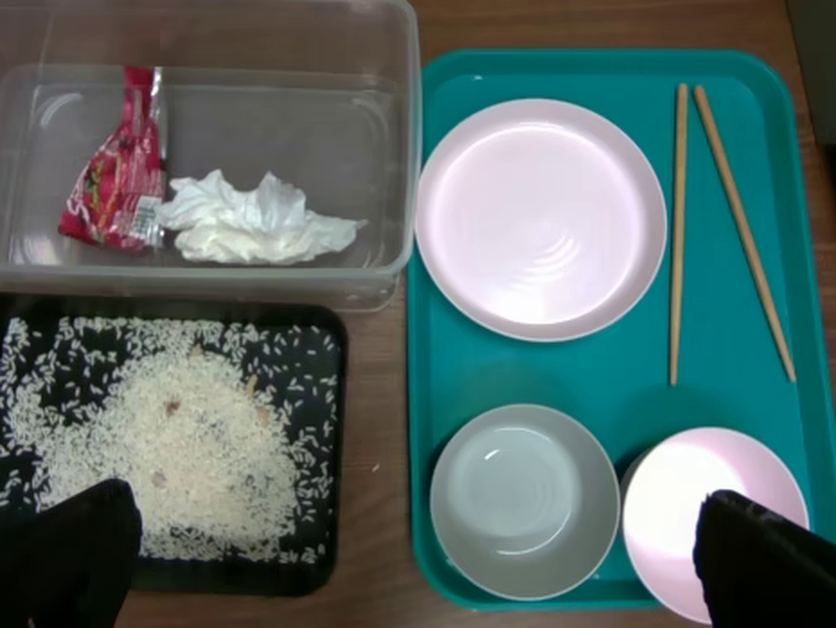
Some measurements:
distance camera the bowl at 524,484
I need it in cm. Answer: about 41.4 cm
What's the camera's distance to the red wrapper, in cm? Answer: about 41.7 cm
What depth does the camera see the teal tray at, in cm? Answer: about 43.1 cm
Estimate the bowl at 524,484's real width, not how big it looks in the image. I need it in cm. Answer: about 12.1 cm
